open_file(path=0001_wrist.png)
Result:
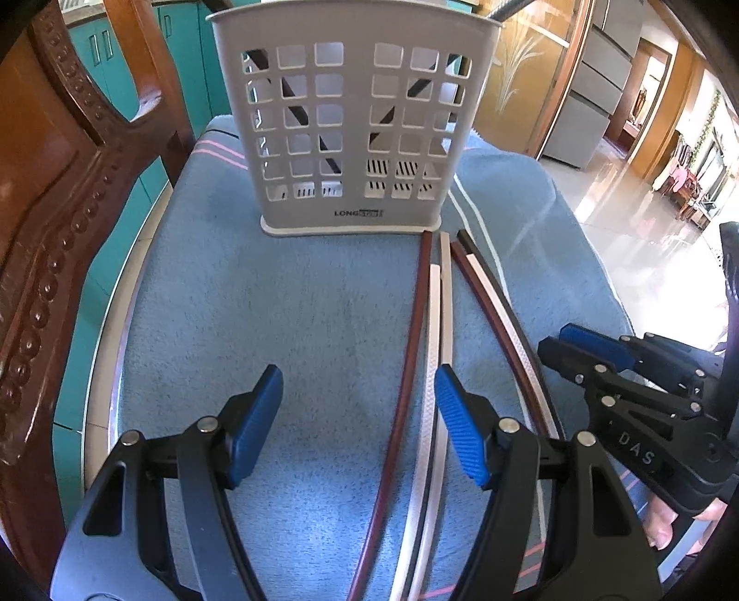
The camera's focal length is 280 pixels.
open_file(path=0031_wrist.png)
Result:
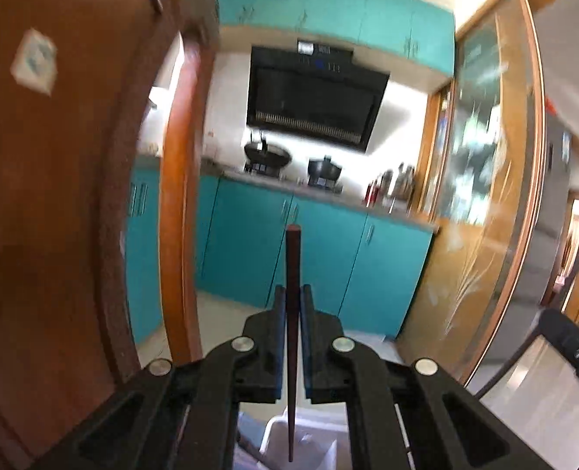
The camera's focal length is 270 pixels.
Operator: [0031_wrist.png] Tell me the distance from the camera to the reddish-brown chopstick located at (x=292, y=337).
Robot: 114 mm.
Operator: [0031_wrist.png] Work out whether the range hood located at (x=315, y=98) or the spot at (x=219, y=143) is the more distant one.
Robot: The spot at (x=219, y=143).
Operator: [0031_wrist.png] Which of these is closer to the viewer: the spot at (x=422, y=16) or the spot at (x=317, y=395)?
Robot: The spot at (x=317, y=395).
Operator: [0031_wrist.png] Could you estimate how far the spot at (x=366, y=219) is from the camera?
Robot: 1374 mm.
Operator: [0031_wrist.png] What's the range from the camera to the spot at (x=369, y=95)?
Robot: 1451 mm.
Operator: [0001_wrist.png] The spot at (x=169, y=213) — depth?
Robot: 164 mm.
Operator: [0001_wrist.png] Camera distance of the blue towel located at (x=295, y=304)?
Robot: 160 mm.
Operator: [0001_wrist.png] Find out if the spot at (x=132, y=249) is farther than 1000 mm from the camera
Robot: No.
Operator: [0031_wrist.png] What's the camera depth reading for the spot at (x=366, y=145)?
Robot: 1721 mm.
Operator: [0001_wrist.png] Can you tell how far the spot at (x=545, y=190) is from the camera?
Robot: 219 mm.
